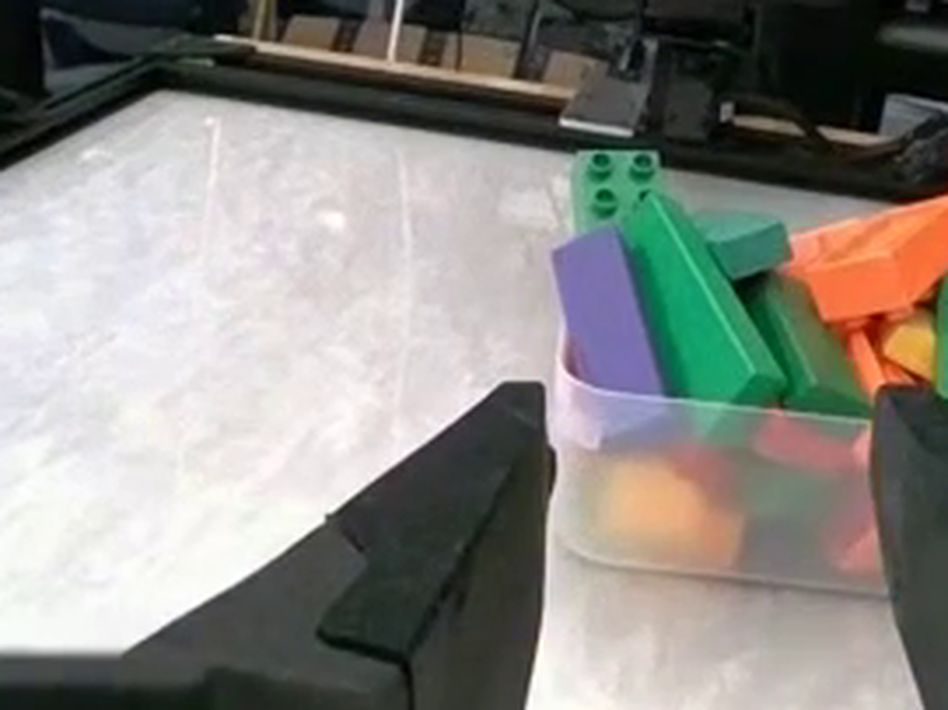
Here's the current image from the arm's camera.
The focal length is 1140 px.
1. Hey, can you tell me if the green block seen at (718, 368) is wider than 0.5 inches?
Yes.
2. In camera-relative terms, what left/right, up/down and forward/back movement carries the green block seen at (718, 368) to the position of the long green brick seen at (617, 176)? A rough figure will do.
Left by 1 inch / up by 3 inches / forward by 4 inches.
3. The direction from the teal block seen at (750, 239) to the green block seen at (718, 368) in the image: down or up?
Down.
